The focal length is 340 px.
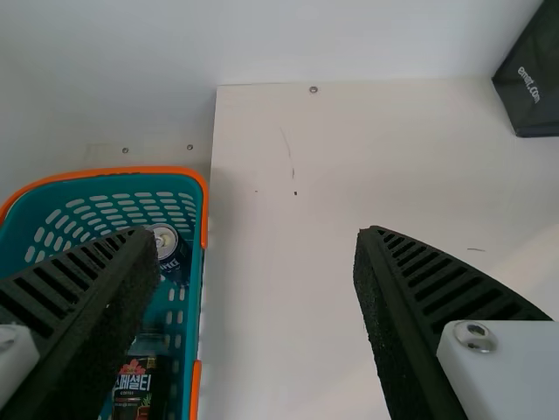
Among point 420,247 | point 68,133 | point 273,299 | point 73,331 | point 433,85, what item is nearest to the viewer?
point 73,331

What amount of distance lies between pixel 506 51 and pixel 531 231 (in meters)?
0.302

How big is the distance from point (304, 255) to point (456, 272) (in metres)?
0.375

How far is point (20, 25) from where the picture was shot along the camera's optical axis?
1.610 feet

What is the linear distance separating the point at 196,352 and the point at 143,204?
26.7cm

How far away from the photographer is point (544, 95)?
1.597ft

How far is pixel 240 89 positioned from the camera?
0.597 meters

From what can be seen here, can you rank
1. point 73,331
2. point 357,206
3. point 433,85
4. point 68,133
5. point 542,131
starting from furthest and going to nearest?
point 68,133 > point 433,85 > point 542,131 > point 357,206 > point 73,331

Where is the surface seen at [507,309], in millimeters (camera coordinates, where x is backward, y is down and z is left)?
(-77, 24, -52)

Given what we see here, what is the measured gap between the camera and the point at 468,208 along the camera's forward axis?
0.483 meters

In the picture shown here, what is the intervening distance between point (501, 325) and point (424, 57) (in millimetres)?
593

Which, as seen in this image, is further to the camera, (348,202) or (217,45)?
(217,45)

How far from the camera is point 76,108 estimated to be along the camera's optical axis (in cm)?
63.6

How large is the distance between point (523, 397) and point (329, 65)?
58.1cm

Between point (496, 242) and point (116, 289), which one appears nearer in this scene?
point (116, 289)

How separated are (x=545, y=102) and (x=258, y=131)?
16.81 inches

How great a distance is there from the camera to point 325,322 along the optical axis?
42.2 cm

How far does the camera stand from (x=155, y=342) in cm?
50.3

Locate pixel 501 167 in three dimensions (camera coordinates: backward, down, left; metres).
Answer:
(-0.513, -0.056, -0.338)

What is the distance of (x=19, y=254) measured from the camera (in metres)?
0.439

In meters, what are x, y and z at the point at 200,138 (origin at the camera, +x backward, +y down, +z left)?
(-0.719, -0.139, 0.167)

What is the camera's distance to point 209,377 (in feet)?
1.305
